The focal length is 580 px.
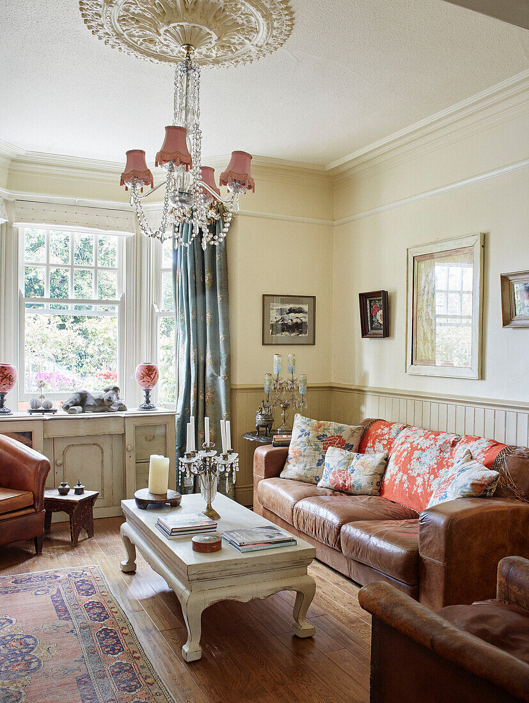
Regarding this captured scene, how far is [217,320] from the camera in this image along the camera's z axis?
16.4 ft

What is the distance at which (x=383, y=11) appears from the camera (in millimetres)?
2729

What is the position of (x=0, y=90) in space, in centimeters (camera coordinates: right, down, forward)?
(-163, -161, 359)

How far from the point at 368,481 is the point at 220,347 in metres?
1.79

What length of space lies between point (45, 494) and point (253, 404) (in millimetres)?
1812

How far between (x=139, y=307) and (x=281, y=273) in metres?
1.31

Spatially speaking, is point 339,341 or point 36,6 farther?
point 339,341

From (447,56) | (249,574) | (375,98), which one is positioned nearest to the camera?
(249,574)

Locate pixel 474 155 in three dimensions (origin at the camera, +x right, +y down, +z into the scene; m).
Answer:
(1.37, -1.28, 3.81)

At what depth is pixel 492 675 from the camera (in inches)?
54.2

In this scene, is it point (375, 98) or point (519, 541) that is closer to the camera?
point (519, 541)

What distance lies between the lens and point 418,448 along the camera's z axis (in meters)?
3.66

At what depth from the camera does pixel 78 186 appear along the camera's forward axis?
197 inches

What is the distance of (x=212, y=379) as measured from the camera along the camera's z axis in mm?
4945

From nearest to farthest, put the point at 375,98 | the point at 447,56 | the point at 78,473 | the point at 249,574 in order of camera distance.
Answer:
the point at 249,574 < the point at 447,56 < the point at 375,98 < the point at 78,473

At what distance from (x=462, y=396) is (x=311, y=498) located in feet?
3.92

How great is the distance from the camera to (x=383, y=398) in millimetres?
4625

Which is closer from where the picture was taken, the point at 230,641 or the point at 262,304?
the point at 230,641

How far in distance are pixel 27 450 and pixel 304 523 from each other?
192 centimetres

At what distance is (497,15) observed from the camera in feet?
5.59

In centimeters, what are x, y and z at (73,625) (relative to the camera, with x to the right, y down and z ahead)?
(-91, 130, 278)

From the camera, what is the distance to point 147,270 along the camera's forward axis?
526cm

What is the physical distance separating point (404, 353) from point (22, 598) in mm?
2988
